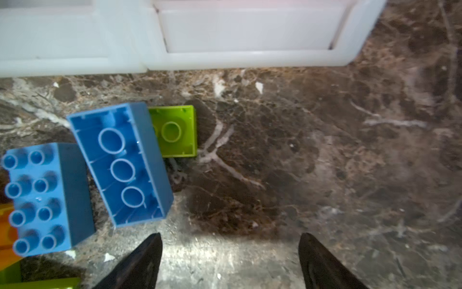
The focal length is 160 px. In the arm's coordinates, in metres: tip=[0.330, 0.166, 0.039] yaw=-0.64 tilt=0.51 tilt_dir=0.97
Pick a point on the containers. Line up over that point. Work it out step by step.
Containers: at (250, 59)
Spot straight below the gripper: (227, 223)
Offset right in the image ≈ 0.013 m
Offset up in the image ≈ 0.098 m
Image right, in the arm's axes = (cos(yaw), sin(yaw)) = (cos(-0.64), sin(-0.64)) = (0.802, -0.597)
Image up, in the arm's axes = (-sin(yaw), cos(yaw)) = (0.597, 0.802)
Move = offset right × image right + offset up × image up = 0.013 × (0.802, -0.597) + 0.098 × (0.597, 0.802) = (0.069, 0.071) m
Goal = tip + move = (0.330, 0.166) + (0.069, 0.071) = (0.399, 0.237) m
Distance to move = √(0.069² + 0.071²) = 0.099 m
Lined up before the move (within 0.02 m)? 0.099 ≥ 0.02, so no
